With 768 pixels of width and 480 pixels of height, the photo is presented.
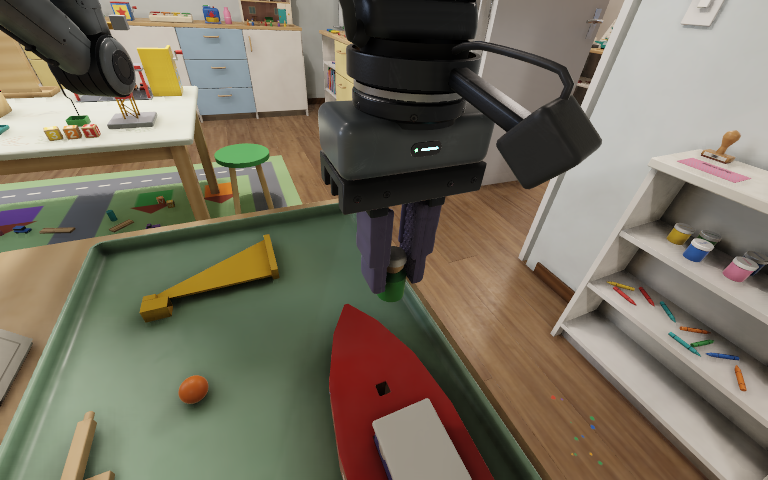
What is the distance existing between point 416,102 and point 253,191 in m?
2.120

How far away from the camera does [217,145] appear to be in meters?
2.640

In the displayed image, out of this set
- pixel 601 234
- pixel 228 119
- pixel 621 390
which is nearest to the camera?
pixel 621 390

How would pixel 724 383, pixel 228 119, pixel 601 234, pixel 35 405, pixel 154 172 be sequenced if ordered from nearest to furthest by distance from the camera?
1. pixel 35 405
2. pixel 724 383
3. pixel 601 234
4. pixel 154 172
5. pixel 228 119

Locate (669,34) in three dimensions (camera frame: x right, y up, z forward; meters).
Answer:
(0.843, 0.607, 0.931)

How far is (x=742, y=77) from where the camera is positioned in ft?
2.676

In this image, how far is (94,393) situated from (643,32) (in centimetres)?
150.0

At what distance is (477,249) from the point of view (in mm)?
1712

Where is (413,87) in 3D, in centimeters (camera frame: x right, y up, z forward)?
(1.3, 6.9, 14.2)

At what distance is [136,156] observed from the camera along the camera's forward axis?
3.703 ft

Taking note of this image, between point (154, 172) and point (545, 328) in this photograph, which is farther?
point (154, 172)

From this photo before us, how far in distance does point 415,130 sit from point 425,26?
4.5 cm

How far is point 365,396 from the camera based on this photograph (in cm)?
24.7

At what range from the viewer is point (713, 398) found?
991 millimetres

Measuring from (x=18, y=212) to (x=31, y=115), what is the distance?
0.914 m

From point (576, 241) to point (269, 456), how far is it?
1436 mm

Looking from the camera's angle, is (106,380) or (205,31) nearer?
(106,380)

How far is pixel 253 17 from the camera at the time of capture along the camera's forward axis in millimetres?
3022

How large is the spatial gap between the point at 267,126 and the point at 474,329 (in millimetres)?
2772

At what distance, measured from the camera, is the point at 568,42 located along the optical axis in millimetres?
1879

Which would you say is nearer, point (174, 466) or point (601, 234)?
point (174, 466)

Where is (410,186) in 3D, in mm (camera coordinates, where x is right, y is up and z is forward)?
(15, 31, 184)

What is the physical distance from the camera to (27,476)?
0.223m
